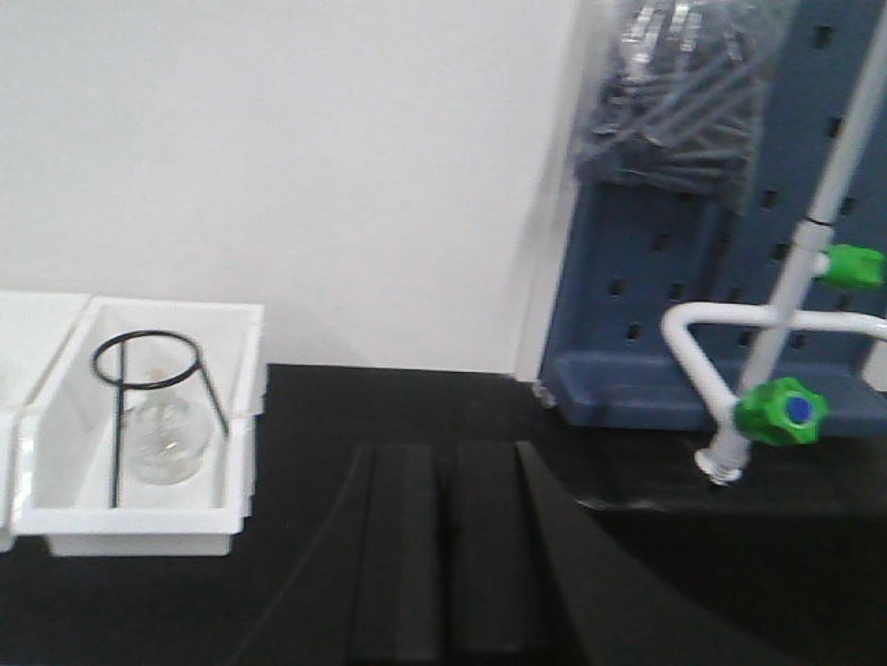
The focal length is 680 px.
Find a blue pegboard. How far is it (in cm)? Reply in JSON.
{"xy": [647, 250], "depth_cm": 72.5}
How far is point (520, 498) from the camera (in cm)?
10.1
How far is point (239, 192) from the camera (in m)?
0.673
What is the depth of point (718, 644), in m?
0.067
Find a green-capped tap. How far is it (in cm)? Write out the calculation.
Location: (780, 412)
Edge pixels: (780, 379), (780, 444)
Span in pixels = 444 - 379 = 65 px
Physical span ≈ 4.2 cm
Distance from the camera = focal length * physical span / span in pixels = 680 * 4.2 / 65 = 43.9 cm
